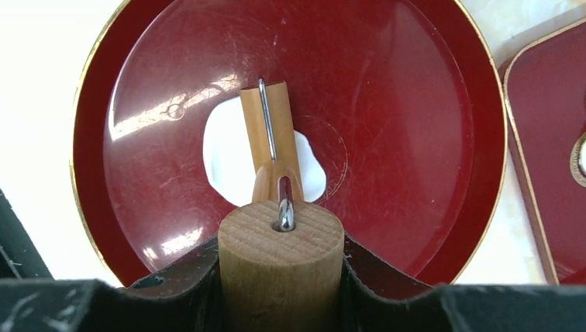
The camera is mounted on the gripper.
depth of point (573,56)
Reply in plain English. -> From the viewpoint of this photo, point (573,56) is 0.271m away.
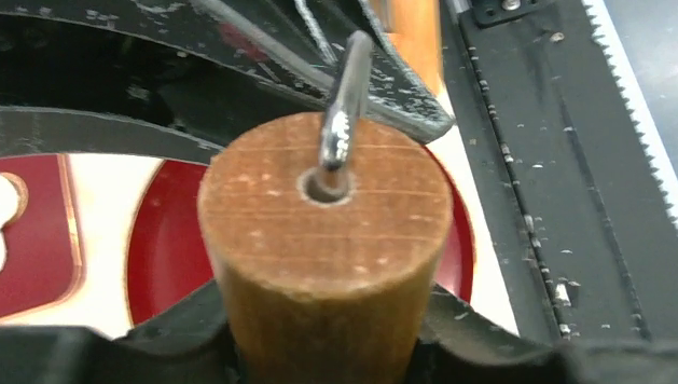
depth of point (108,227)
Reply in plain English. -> From the viewpoint of this photo, point (108,227) is 0.438m away.
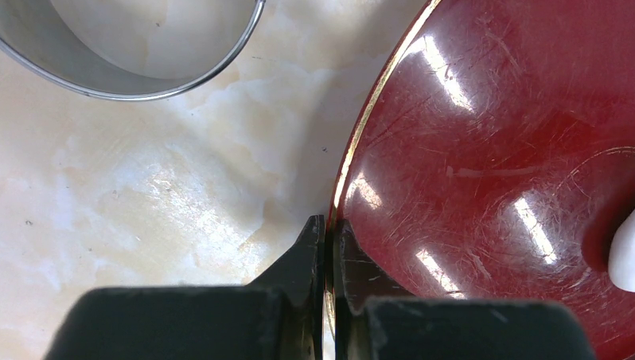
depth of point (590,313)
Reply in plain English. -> From the viewpoint of this photo, point (590,313) is 0.197m away.
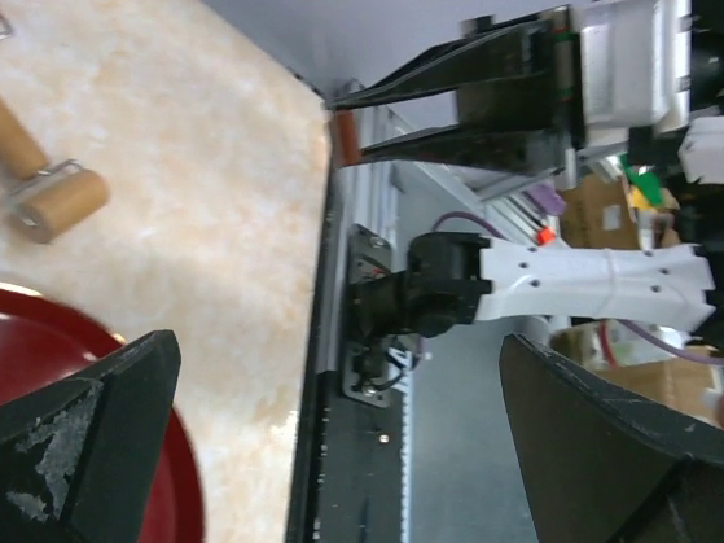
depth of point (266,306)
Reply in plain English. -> From the viewpoint of this photo, point (266,306) is 0.517m away.
